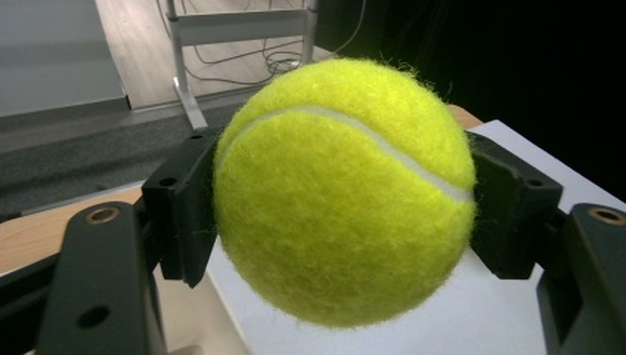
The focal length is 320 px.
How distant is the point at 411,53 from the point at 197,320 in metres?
1.681

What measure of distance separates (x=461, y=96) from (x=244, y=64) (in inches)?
54.18

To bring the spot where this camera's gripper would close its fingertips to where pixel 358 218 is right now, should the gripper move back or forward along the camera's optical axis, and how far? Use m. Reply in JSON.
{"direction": "back", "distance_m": 0.055}

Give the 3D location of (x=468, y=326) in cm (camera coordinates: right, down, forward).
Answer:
(15.8, 15.0, 32.1)

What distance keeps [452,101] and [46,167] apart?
1.819 metres

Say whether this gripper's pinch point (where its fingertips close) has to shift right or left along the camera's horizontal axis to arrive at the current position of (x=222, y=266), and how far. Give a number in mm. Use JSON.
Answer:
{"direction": "left", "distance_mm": 97}

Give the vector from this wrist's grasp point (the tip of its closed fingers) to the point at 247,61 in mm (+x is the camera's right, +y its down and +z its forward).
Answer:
(-451, -788, 2076)

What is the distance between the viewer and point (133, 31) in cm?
227.9

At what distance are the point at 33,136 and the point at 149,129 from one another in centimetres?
47.2

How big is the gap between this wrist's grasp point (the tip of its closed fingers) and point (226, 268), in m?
0.258

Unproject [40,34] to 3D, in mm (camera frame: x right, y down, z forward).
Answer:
(-1073, -563, 1256)

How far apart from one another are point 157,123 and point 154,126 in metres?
0.029

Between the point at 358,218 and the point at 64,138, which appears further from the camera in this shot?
the point at 64,138

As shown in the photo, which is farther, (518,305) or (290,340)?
(518,305)

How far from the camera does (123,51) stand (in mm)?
2056

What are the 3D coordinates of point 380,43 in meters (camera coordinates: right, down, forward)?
(0.384, -0.762, 1.819)

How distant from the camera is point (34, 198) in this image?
1.189 meters

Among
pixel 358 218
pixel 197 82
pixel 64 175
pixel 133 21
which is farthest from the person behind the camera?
pixel 133 21

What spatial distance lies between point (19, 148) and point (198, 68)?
1023mm

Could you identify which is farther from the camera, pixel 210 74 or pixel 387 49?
pixel 210 74

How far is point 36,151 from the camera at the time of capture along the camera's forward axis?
1.350m

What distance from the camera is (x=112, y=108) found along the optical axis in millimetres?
1591

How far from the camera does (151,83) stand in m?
1.829

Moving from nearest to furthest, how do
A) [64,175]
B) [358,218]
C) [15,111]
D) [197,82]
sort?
[358,218] < [64,175] < [15,111] < [197,82]

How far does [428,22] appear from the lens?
148.3cm

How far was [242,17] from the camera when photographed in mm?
1616

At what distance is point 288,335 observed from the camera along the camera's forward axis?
28.9cm
